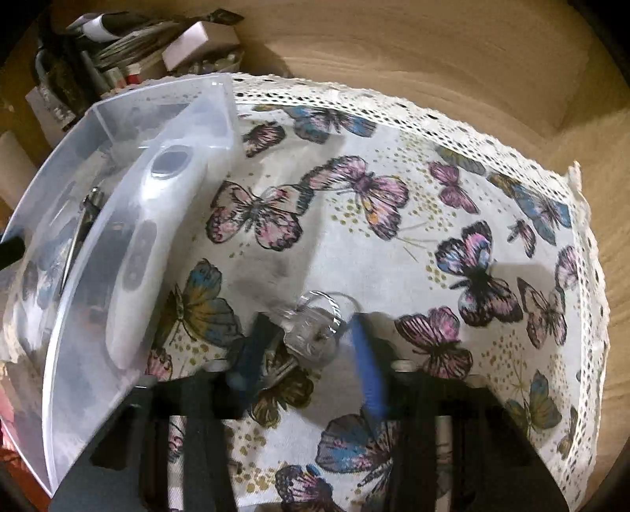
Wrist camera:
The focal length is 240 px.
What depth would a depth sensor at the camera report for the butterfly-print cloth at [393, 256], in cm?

14.1 cm.

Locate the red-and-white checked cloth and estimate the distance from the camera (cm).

The camera can't see the red-and-white checked cloth from here.

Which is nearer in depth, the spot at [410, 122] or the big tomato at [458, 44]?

I can't find the big tomato in this picture.

